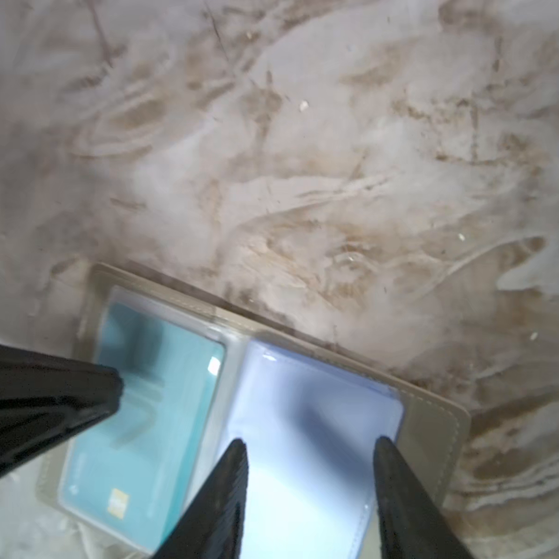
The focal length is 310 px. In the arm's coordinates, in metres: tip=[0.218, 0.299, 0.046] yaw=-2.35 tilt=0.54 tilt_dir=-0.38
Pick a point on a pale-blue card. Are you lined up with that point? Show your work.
Pale-blue card: at (316, 396)
Where the gripper would land: (323, 421)
Error right in the picture ≈ -0.002 m
Error up in the picture ≈ 0.009 m
Picture right, in the arm's axes = (cos(yaw), sin(yaw)) = (cos(-2.35), sin(-2.35)) = (-0.703, -0.711)
Picture up, in the arm's axes = (-sin(yaw), cos(yaw)) = (0.711, -0.703)
Move = error right · picture right + error up · picture up = -0.002 · (-0.703, -0.711) + 0.009 · (0.711, -0.703) = (0.008, -0.005) m
New position = tip + move = (0.218, 0.299) + (0.008, -0.005) = (0.226, 0.294) m
Distance to move = √(0.008² + (-0.005)²) = 0.009 m
Lined up (within 0.02 m)? 0.009 < 0.02, so yes
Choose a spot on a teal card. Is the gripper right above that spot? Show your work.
Teal card: at (161, 396)
Where the gripper would land: (323, 421)
Error right in the picture ≈ -0.069 m
Error up in the picture ≈ 0.005 m
Picture right, in the arm's axes = (cos(yaw), sin(yaw)) = (cos(-2.35), sin(-2.35)) = (-0.703, -0.711)
Picture up, in the arm's axes = (-sin(yaw), cos(yaw)) = (0.711, -0.703)
Move = error right · picture right + error up · picture up = -0.069 · (-0.703, -0.711) + 0.005 · (0.711, -0.703) = (0.052, 0.046) m
New position = tip + move = (0.218, 0.299) + (0.052, 0.046) = (0.270, 0.345) m
Distance to move = √(0.052² + 0.046²) = 0.069 m
Lined up (within 0.02 m)? 0.069 ≥ 0.02, so no
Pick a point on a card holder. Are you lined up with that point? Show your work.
Card holder: at (432, 436)
Where the gripper would land: (323, 421)
Error right in the picture ≈ 0.040 m
Error up in the picture ≈ -0.004 m
Picture right, in the arm's axes = (cos(yaw), sin(yaw)) = (cos(-2.35), sin(-2.35)) = (-0.703, -0.711)
Picture up, in the arm's axes = (-sin(yaw), cos(yaw)) = (0.711, -0.703)
Move = error right · picture right + error up · picture up = 0.040 · (-0.703, -0.711) + (-0.004) · (0.711, -0.703) = (-0.031, -0.026) m
New position = tip + move = (0.218, 0.299) + (-0.031, -0.026) = (0.187, 0.273) m
Distance to move = √((-0.031)² + (-0.026)²) = 0.040 m
Lined up (within 0.02 m)? 0.040 ≥ 0.02, so no
